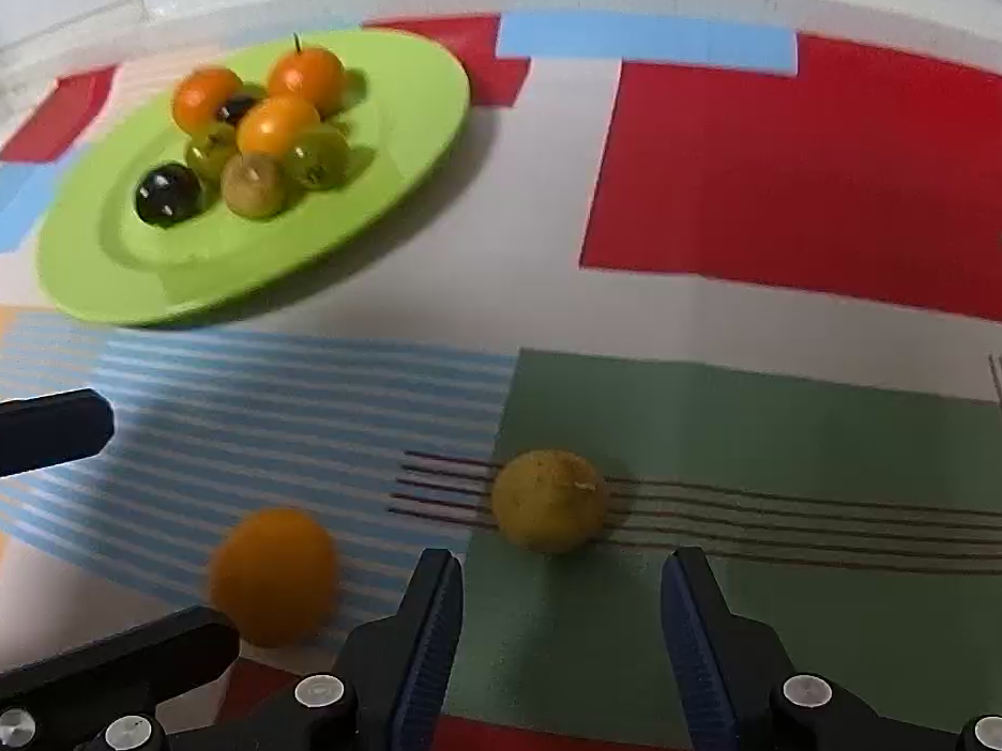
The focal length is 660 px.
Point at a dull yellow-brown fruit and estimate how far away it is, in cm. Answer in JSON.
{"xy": [548, 495], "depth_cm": 14.8}
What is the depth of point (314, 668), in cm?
14.6
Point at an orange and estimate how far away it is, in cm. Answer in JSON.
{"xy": [274, 568], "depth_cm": 13.7}
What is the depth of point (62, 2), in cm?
33.0
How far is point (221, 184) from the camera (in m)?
0.257
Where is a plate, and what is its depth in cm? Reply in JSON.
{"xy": [114, 269], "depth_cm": 22.5}
